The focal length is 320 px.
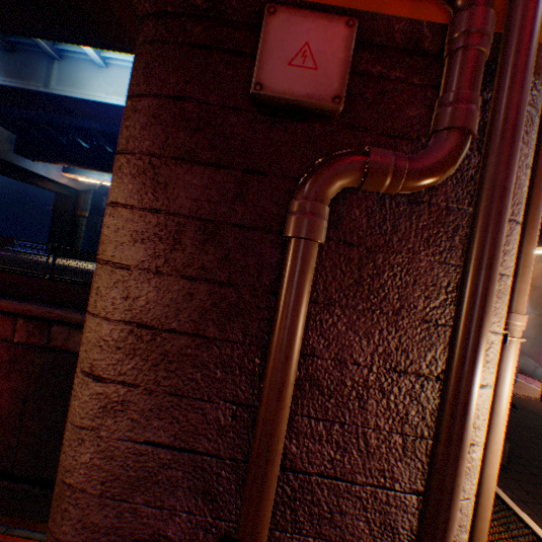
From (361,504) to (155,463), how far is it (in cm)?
144

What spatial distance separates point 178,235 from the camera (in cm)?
224

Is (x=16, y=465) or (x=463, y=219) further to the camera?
(x=16, y=465)

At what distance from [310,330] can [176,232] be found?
115 centimetres

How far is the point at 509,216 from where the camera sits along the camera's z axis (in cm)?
228

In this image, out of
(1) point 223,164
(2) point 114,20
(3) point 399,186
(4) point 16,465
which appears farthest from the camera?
(4) point 16,465

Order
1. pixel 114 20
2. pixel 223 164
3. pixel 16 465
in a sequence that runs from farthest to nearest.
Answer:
pixel 16 465
pixel 114 20
pixel 223 164

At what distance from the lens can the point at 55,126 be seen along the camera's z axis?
20.7 m

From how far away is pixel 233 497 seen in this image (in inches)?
89.3

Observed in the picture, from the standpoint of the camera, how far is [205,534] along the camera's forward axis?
2.27m

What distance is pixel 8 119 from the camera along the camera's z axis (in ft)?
68.8

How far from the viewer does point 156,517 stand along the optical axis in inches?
89.3

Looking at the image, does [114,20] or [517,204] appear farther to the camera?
[114,20]

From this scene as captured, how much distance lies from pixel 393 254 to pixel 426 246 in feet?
0.75

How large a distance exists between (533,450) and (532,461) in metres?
0.68

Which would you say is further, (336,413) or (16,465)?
(16,465)

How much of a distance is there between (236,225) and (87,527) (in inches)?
91.8

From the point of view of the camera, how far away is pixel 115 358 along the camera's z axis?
2.26 metres

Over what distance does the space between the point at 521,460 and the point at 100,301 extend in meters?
7.94

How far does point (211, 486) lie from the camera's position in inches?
89.2

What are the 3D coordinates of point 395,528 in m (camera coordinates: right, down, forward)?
(0.85, 1.75, 2.27)

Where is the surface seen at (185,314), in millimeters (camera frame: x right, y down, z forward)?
(-591, 299, 2247)

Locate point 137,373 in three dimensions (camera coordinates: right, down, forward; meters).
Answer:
(-0.93, 0.71, 2.25)
